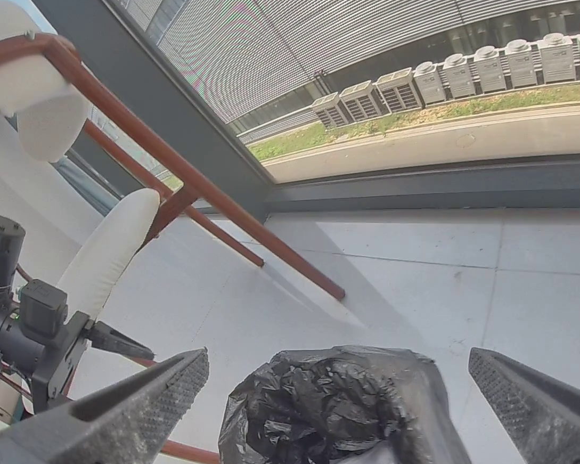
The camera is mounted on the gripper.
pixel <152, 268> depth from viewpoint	156.0 centimeters
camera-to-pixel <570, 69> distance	25.2 centimeters
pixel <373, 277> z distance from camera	58.1 centimeters
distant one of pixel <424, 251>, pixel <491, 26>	Pixel <424, 251>
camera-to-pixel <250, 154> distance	96.6 centimeters
